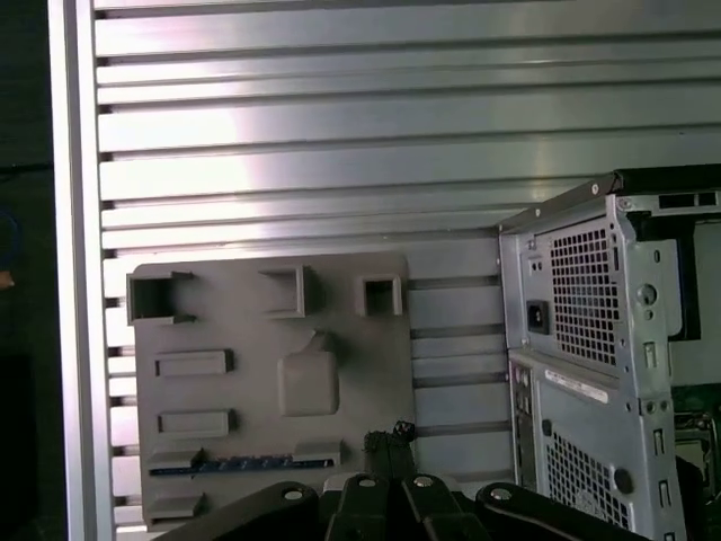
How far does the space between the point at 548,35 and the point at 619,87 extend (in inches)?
2.92

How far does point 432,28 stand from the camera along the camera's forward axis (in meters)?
0.370

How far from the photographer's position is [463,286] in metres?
0.367

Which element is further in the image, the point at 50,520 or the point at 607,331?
the point at 50,520

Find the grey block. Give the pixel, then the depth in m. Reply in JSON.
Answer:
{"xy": [260, 371], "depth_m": 0.352}

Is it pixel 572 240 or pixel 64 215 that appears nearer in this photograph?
pixel 572 240

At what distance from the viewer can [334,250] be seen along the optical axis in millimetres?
364

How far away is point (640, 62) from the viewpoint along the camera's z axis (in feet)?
1.225

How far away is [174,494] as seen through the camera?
0.347 meters

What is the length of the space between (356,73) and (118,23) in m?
0.202

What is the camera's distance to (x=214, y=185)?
14.27 inches

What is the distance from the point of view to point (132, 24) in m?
0.367

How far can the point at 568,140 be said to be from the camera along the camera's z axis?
370mm

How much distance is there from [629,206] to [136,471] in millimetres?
386

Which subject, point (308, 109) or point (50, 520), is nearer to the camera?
point (308, 109)

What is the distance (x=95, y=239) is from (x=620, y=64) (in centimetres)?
46.0

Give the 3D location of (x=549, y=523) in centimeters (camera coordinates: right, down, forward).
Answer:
(4.0, 5.2, 9.4)

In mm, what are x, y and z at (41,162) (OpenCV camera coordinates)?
(-861, -308, 1195)
